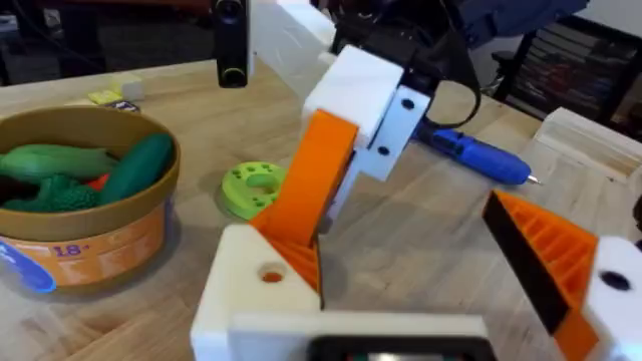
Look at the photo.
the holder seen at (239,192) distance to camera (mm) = 403
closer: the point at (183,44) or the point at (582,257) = point at (582,257)
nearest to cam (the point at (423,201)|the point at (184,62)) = point at (423,201)
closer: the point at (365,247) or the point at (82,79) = point at (365,247)
